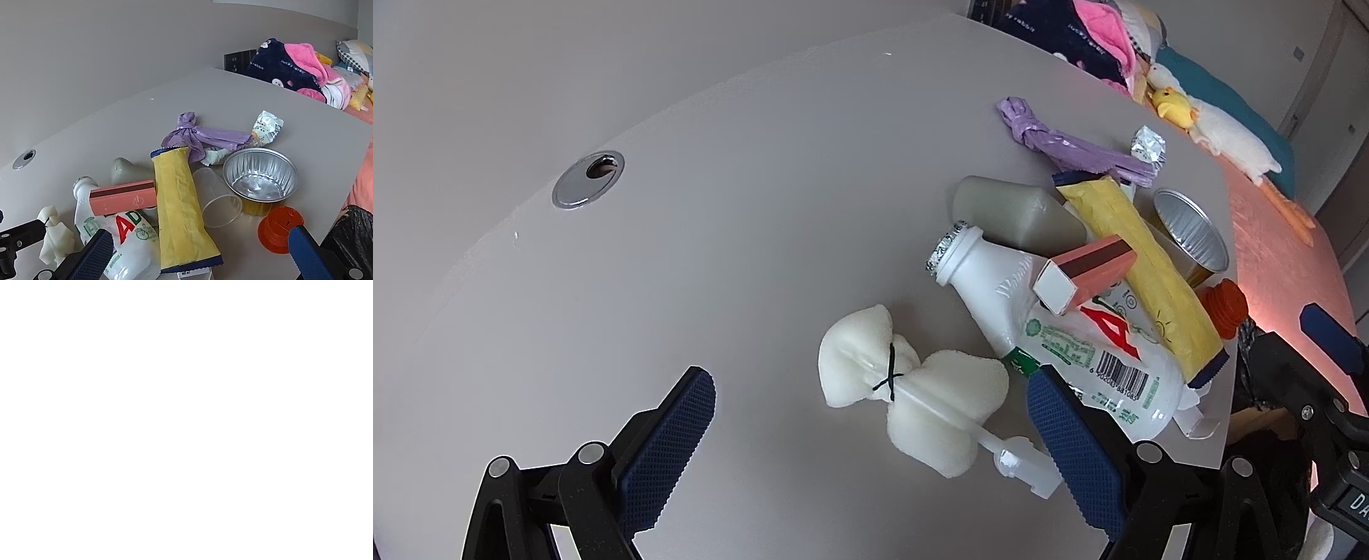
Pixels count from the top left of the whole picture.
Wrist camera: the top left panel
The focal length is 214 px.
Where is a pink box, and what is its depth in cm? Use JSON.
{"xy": [122, 201], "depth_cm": 18.7}
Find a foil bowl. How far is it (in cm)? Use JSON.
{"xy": [260, 176], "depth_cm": 25.9}
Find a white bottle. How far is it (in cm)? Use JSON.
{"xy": [127, 248], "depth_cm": 15.5}
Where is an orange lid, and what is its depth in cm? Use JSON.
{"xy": [279, 227], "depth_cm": 16.9}
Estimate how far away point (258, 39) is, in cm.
67.2
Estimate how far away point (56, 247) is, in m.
0.168
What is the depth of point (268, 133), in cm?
27.8
